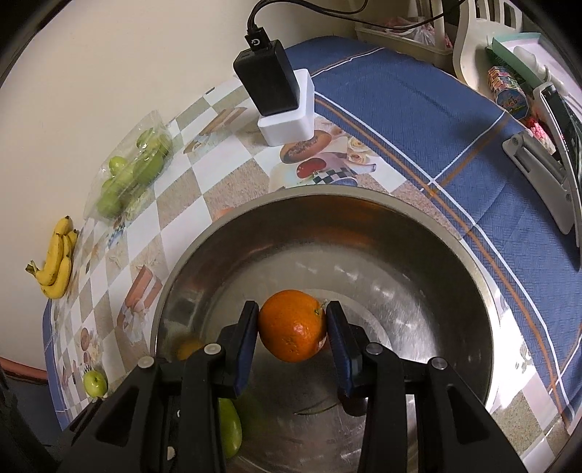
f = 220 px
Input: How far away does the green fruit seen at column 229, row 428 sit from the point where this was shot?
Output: The green fruit seen at column 229, row 428 sits about 108 millimeters away.
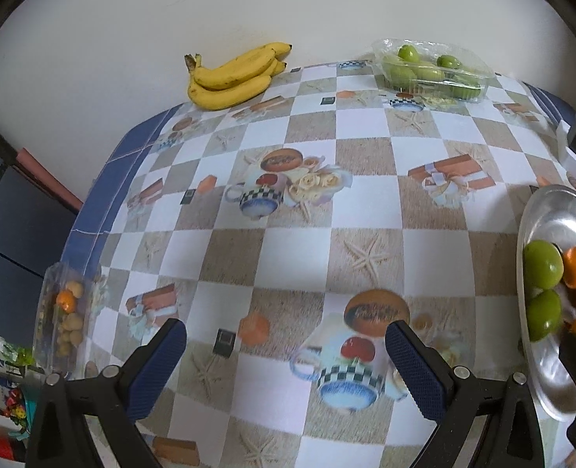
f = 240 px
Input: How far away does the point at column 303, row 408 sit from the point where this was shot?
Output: The point at column 303, row 408 sits about 149 millimeters away.
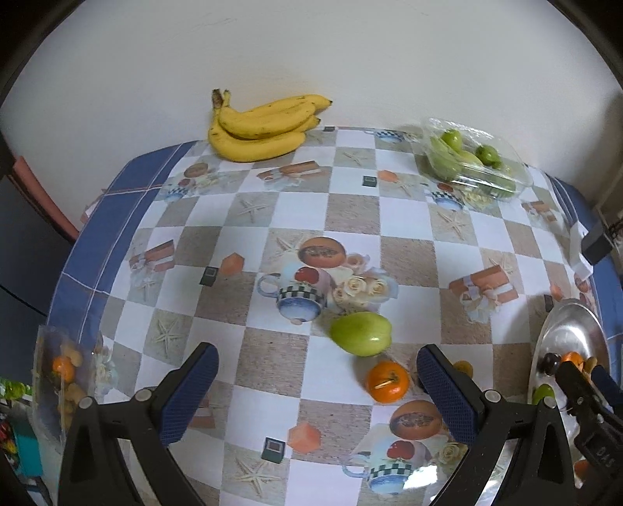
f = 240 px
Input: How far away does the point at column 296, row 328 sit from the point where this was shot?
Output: The point at column 296, row 328 sits about 226 millimeters away.
